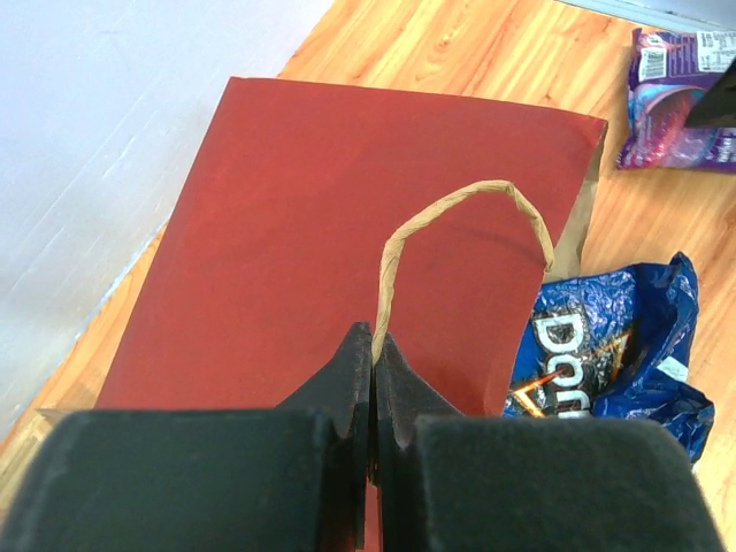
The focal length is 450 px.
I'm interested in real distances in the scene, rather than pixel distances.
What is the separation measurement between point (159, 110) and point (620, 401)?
0.441 metres

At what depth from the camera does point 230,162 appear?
284mm

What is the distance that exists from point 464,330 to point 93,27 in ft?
1.171

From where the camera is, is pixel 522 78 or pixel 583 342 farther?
pixel 522 78

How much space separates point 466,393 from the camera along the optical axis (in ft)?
0.566

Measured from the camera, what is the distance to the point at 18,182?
1.126ft

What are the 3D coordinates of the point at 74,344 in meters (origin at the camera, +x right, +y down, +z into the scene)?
(-0.306, 0.065, 0.452)

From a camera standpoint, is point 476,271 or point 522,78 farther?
point 522,78

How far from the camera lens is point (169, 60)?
1.282ft

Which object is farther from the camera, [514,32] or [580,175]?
[514,32]

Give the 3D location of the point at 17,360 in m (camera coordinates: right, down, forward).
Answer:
(-0.333, 0.075, 0.413)

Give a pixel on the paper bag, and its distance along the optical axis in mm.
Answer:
[311, 219], 251 mm

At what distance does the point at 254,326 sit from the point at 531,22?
39.9 centimetres

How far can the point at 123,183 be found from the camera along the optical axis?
412mm

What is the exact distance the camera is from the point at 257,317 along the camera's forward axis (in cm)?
23.6

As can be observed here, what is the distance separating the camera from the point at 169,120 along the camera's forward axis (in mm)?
419

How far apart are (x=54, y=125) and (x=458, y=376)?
0.363m

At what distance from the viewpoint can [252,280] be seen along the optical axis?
0.806 feet
